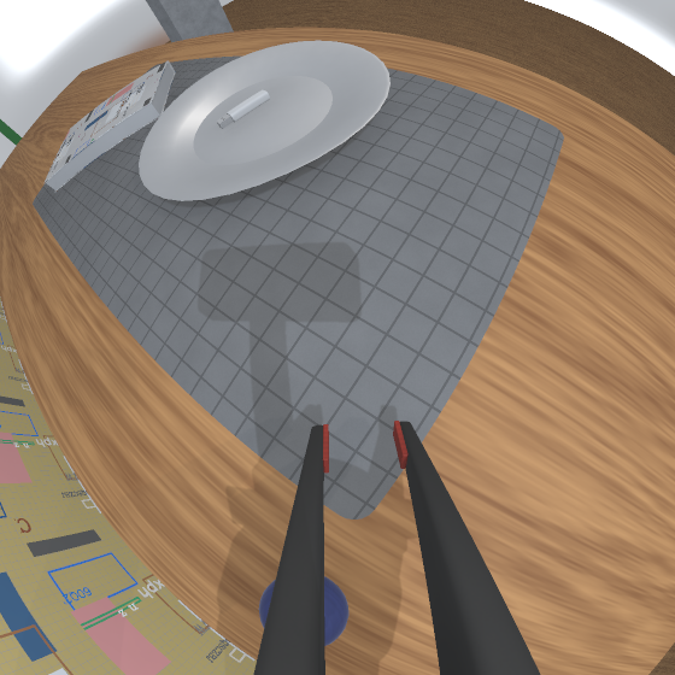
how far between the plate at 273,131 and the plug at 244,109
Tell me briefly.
roughly 4.7 cm
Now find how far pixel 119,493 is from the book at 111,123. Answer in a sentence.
The distance is about 39.8 cm.
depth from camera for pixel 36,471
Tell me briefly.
Roughly 28.4 cm.
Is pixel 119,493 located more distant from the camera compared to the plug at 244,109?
No
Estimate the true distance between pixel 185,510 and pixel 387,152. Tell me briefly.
Straight line: 26.3 cm.
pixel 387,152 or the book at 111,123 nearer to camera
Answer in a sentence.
Pixel 387,152 sits closer.
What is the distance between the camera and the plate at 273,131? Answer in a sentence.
That's 21.3 cm.
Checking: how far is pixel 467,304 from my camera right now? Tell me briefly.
About 15.7 cm from the camera.
